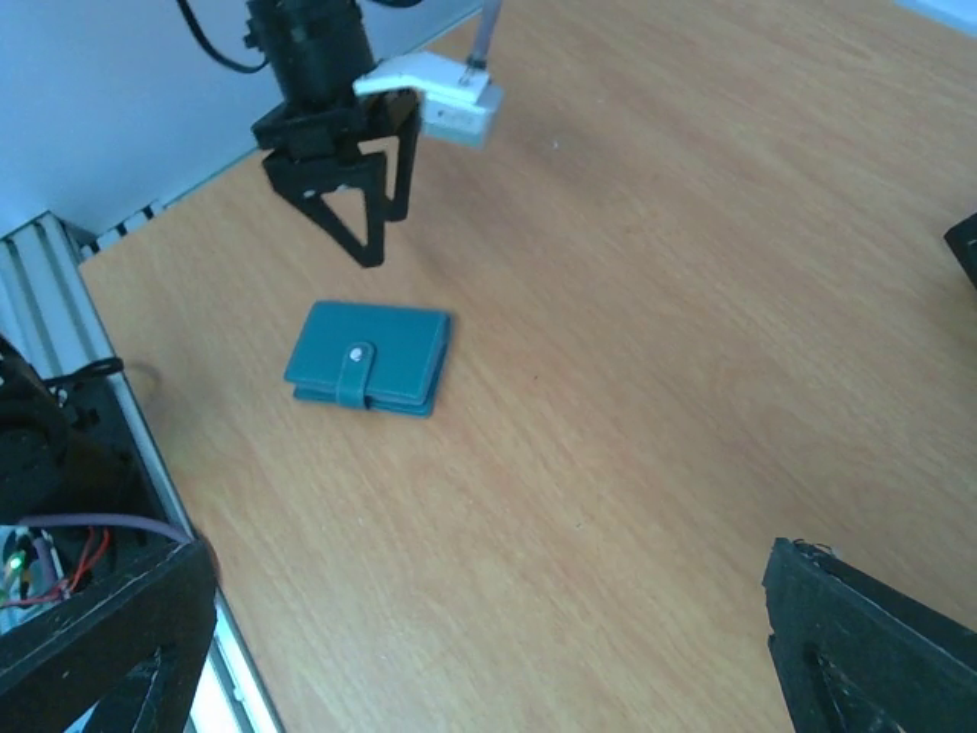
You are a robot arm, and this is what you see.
Is the breadth of the card holder smaller than 200 millimeters? Answer yes or no. Yes
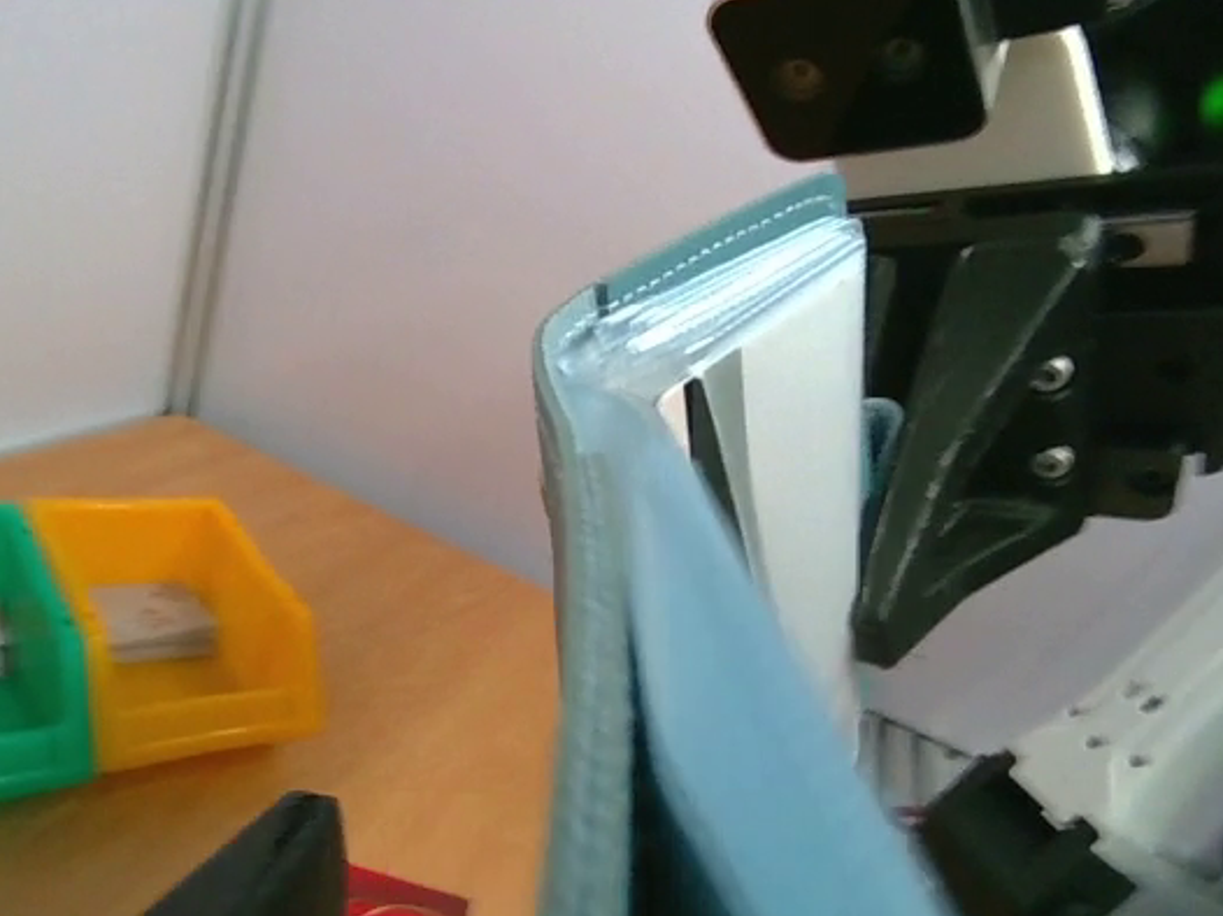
Is the breadth of the orange bin smaller than 300 millimeters? Answer yes or no. Yes
